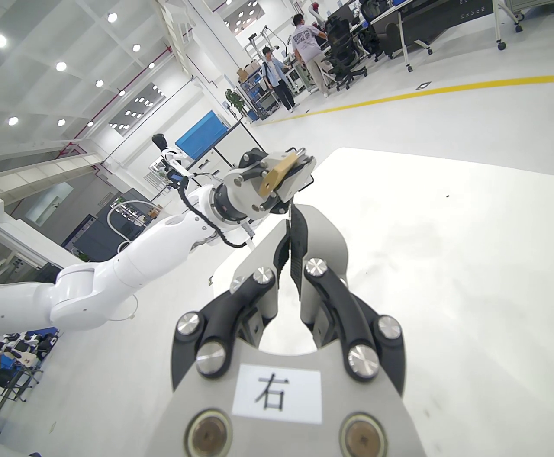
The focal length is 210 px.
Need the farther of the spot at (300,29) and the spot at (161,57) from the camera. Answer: The spot at (161,57) sits farther back.
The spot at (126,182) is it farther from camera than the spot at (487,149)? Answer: Yep
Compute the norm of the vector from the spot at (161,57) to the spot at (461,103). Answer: Around 7.03 m.
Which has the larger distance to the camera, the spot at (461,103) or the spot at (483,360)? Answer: The spot at (461,103) lies farther out.
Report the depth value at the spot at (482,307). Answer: It's roughly 0.22 m from the lens.
